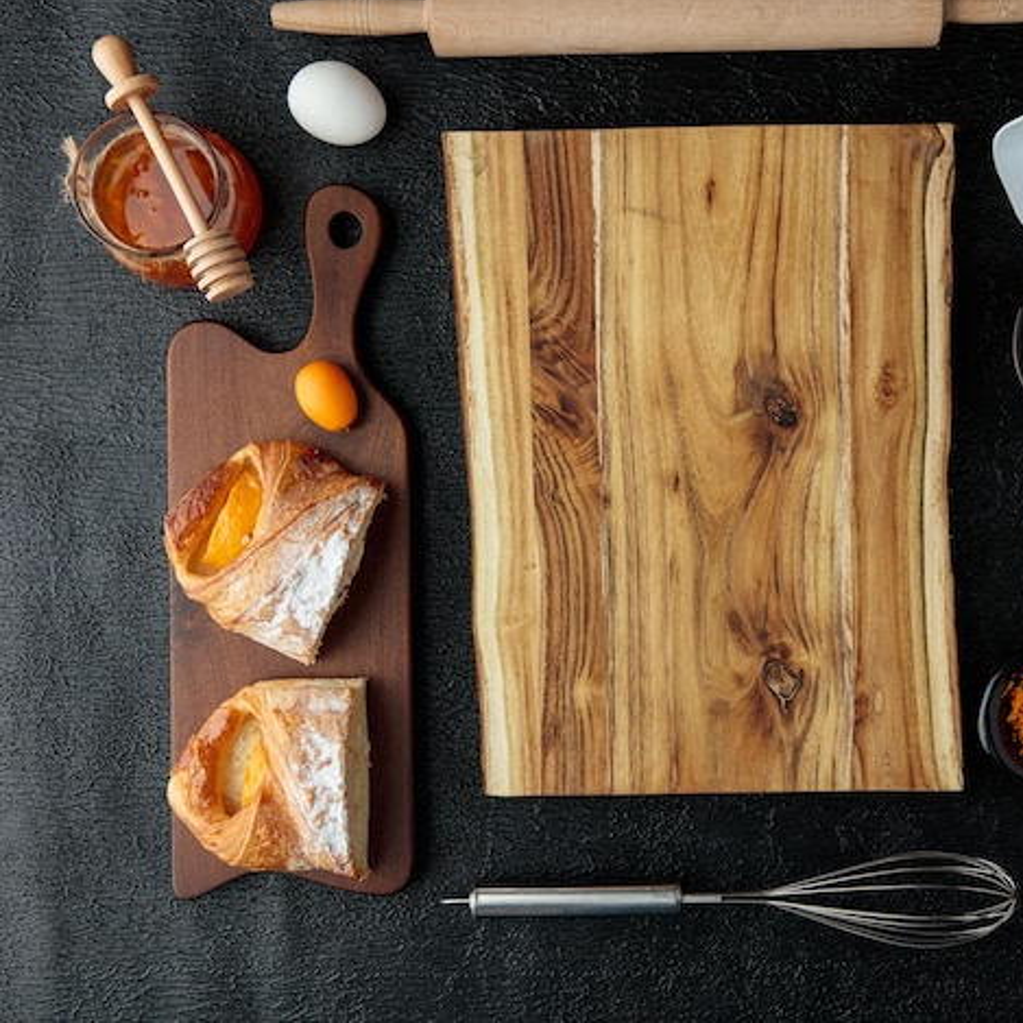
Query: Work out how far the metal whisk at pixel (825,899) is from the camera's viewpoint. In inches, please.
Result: It's about 35.7 inches away.
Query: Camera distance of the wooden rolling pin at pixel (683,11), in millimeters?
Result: Approximately 878 millimeters.
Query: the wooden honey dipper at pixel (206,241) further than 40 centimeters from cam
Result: yes
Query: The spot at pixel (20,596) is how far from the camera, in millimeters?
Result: 921 millimeters, roughly.
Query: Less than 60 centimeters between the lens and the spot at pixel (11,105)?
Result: no
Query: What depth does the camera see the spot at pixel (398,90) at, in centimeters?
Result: 91.4 centimeters from the camera.
